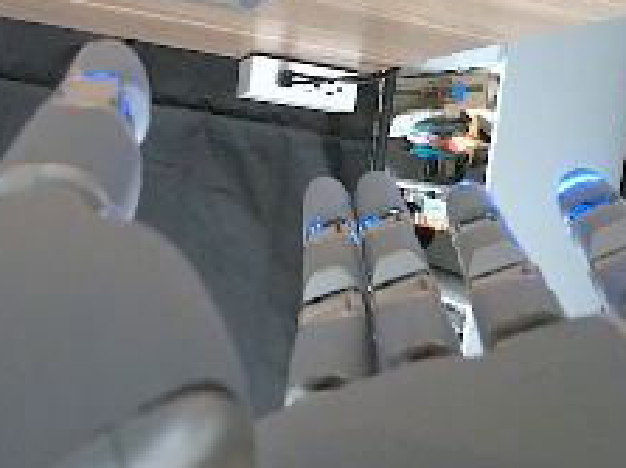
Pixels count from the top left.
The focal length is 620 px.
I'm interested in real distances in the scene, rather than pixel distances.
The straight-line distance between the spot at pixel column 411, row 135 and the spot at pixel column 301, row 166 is 1163 mm.
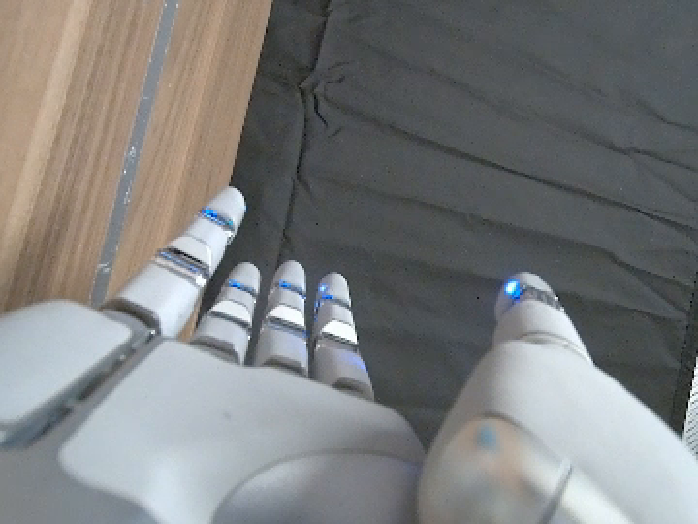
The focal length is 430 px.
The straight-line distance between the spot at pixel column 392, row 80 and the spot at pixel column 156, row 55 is 466 mm.
